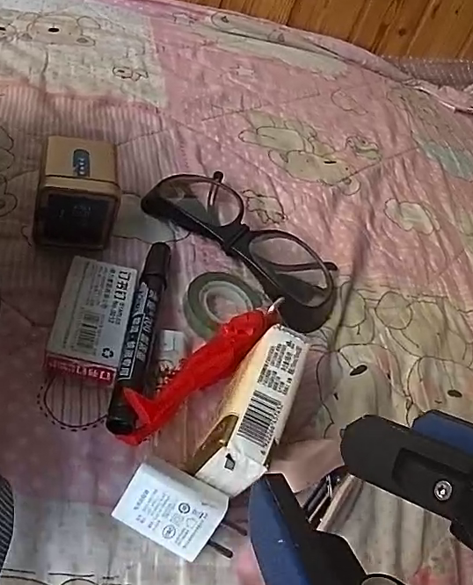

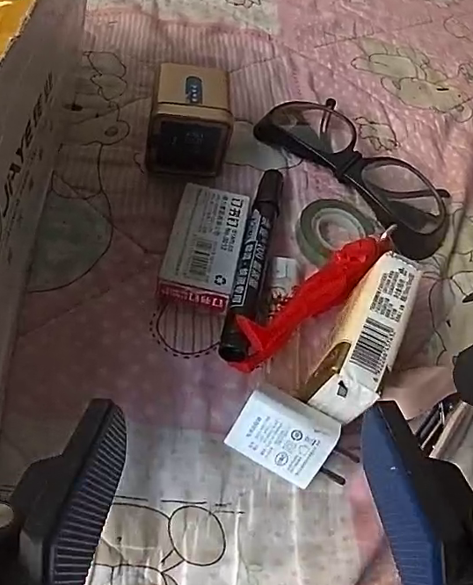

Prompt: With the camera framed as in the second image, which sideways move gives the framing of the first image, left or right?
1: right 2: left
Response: 1: right

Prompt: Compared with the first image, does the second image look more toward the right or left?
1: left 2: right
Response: 1: left

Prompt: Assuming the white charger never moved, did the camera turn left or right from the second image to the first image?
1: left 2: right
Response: 2: right

